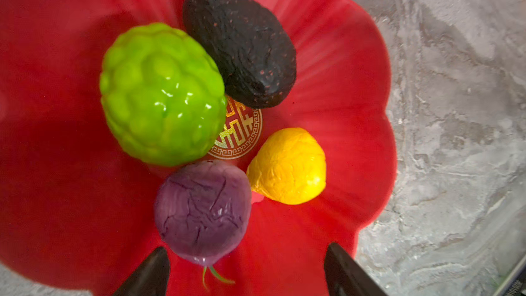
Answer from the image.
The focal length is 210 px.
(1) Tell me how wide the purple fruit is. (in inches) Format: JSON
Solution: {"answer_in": 2.1}
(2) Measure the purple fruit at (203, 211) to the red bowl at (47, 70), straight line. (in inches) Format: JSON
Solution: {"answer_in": 4.1}
